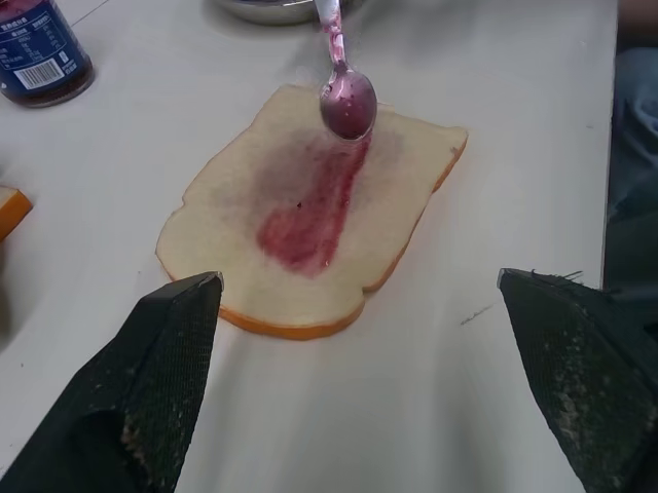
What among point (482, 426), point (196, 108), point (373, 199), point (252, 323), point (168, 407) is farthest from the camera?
point (196, 108)

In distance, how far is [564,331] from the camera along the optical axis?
0.07 meters

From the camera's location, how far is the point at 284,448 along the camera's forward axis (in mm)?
135

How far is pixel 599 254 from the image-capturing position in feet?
0.54

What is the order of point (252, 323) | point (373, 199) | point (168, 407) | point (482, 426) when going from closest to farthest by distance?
1. point (168, 407)
2. point (482, 426)
3. point (252, 323)
4. point (373, 199)

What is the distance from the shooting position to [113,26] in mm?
321

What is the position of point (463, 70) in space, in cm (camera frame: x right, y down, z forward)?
(8.2, -10.8, 24.4)

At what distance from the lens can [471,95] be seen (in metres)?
0.23

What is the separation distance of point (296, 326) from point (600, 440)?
10.2 cm

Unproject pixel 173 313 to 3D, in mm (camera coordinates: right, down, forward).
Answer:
(-27, 12, 72)

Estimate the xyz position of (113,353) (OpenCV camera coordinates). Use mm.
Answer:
(-34, 17, 64)

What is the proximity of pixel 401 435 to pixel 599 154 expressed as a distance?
0.541 ft

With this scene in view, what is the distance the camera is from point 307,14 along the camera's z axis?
0.28 meters

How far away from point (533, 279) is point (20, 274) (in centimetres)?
21.0

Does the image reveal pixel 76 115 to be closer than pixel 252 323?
No

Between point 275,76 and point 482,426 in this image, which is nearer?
point 482,426

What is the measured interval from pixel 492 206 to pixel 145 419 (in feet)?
0.55

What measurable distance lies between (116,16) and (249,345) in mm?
319

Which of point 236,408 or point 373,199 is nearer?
point 236,408

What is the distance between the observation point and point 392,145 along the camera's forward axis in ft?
0.65

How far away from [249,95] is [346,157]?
0.09 metres

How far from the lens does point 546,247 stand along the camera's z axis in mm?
170

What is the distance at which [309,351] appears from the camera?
153 mm
